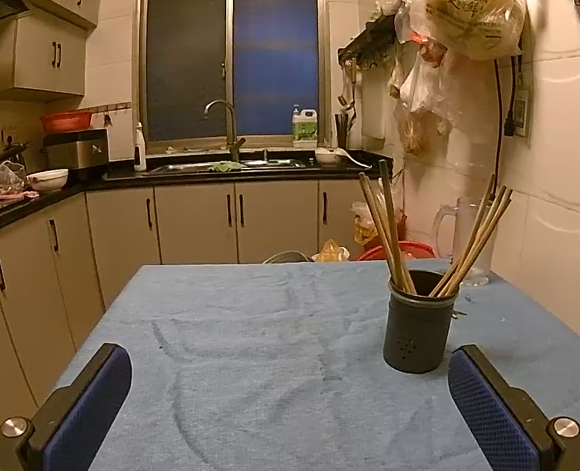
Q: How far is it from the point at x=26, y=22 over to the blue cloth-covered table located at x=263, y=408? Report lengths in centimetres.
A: 183.0
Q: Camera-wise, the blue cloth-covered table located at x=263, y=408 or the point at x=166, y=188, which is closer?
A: blue cloth-covered table located at x=263, y=408
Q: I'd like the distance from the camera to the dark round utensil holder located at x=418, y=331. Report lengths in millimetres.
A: 377
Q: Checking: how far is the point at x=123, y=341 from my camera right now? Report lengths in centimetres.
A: 44.4
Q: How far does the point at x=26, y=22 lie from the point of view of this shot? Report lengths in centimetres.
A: 118.4
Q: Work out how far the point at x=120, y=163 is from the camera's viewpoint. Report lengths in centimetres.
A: 204.4
